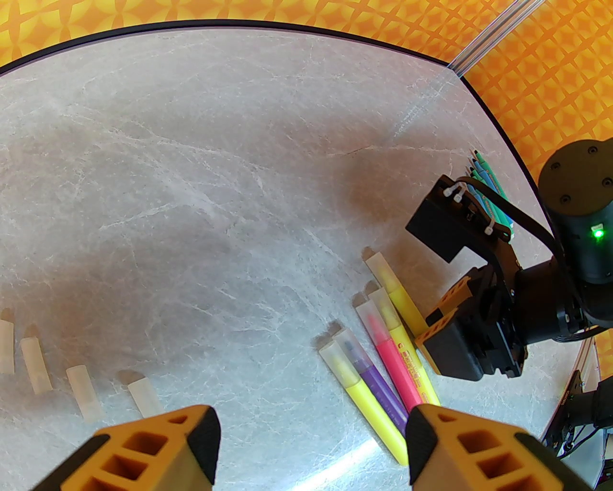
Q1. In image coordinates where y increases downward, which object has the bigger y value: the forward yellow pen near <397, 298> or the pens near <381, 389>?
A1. The pens

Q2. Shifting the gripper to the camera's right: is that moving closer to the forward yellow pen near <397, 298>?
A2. Yes

